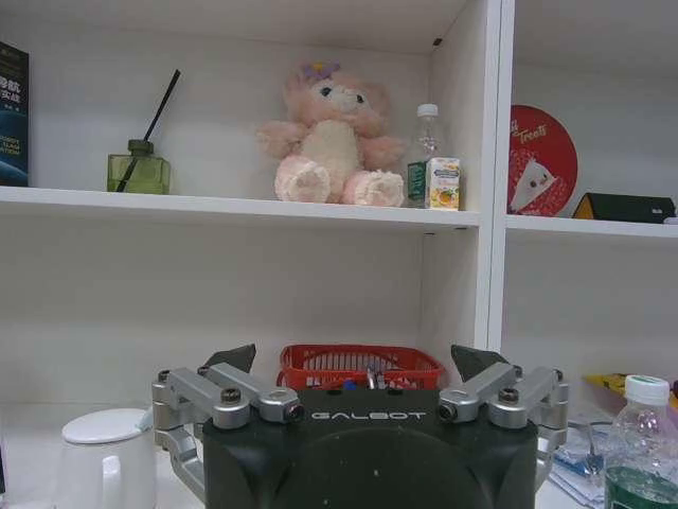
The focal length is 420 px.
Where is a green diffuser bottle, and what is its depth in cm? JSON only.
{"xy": [149, 175], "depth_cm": 68.4}
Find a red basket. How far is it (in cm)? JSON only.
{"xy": [316, 373], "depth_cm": 55.6}
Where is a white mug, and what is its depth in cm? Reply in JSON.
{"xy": [107, 469], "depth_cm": 36.8}
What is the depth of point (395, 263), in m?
0.762
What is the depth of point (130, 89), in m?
0.714
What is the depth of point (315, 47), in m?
0.744
